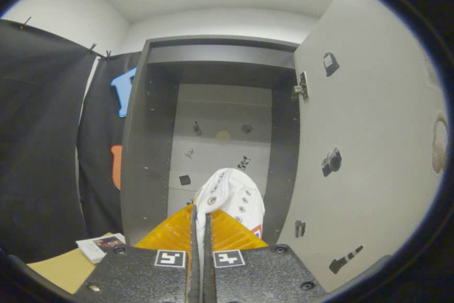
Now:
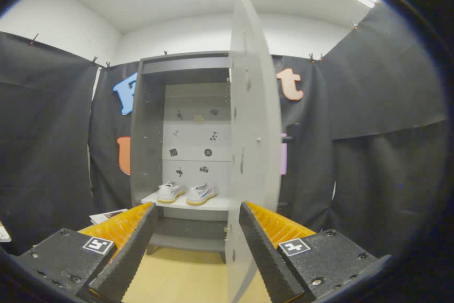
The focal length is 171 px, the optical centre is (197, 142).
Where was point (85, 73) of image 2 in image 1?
[79, 63]
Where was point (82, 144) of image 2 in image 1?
[69, 150]
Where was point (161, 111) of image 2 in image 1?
[171, 122]
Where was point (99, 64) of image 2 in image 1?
[97, 53]
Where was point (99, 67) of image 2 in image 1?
[98, 56]
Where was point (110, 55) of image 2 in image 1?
[113, 44]
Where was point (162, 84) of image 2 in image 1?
[175, 82]
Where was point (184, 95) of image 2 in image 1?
[206, 100]
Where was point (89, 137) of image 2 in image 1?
[78, 142]
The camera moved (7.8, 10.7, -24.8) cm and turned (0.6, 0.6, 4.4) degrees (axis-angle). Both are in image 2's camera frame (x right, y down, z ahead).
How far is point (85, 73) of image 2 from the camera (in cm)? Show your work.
Match in image 1: (79, 63)
Lens distortion: too large to triangulate
Estimated depth ≈ 104.7 cm
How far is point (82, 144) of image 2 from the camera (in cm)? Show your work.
Match in image 1: (69, 150)
Lens distortion: too large to triangulate
Estimated depth ≈ 105.2 cm
